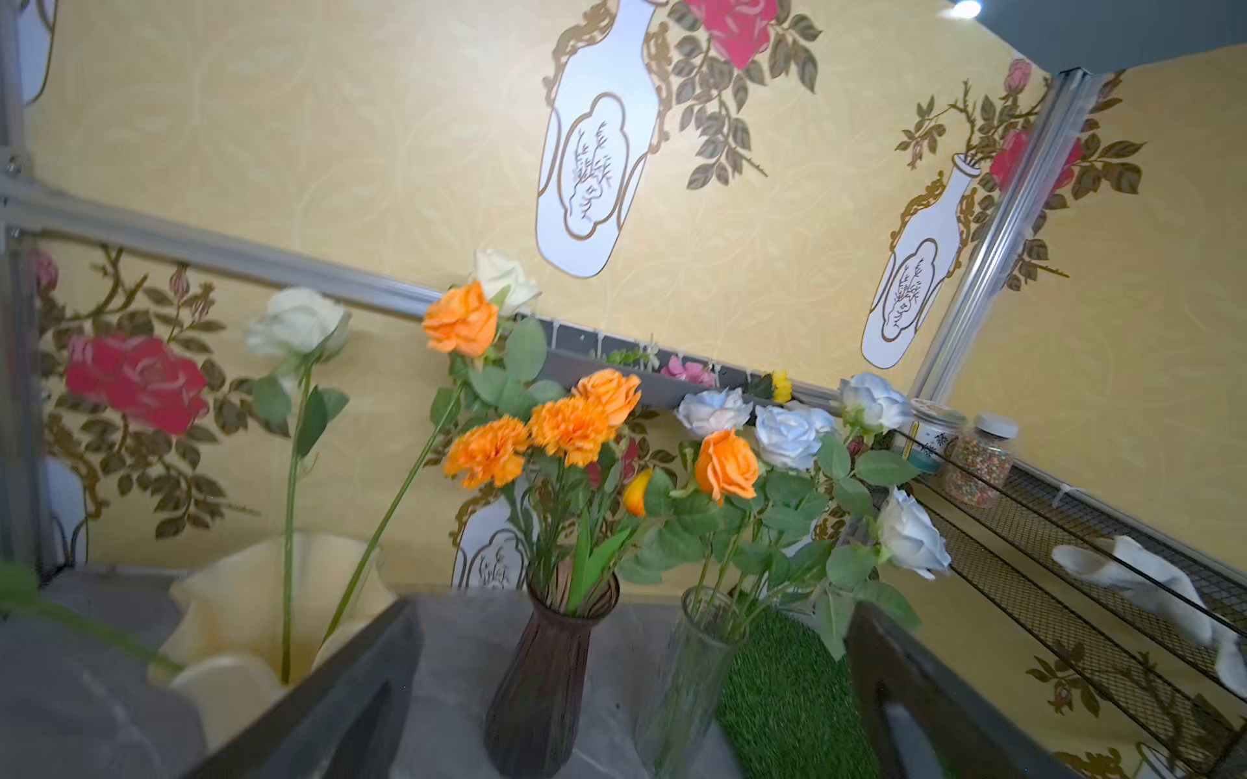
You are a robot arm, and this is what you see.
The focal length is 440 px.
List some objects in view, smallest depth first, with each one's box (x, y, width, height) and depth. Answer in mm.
- cream ruffled vase: [148, 533, 249, 218]; 335 mm
- orange flower: [444, 416, 85, 73]; 361 mm
- orange flower: [422, 281, 76, 77]; 369 mm
- orange flower: [529, 396, 86, 71]; 373 mm
- white rose: [245, 288, 104, 68]; 388 mm
- orange flower: [695, 430, 64, 75]; 397 mm
- white rose: [877, 487, 74, 93]; 397 mm
- white rose: [470, 249, 70, 68]; 436 mm
- orange flower: [572, 369, 68, 58]; 440 mm
- white rose: [755, 406, 66, 65]; 441 mm
- orange flower: [622, 469, 31, 48]; 443 mm
- white rose: [676, 388, 77, 50]; 451 mm
- dark brown vase: [484, 576, 135, 203]; 455 mm
- white rose: [840, 373, 71, 61]; 481 mm
- clear glass vase: [634, 587, 112, 192]; 495 mm
- black wire mesh shelf: [922, 449, 325, 252]; 572 mm
- clear jar: [941, 414, 77, 94]; 586 mm
- green artificial grass mat: [717, 610, 163, 169]; 596 mm
- clear jar: [891, 399, 76, 76]; 664 mm

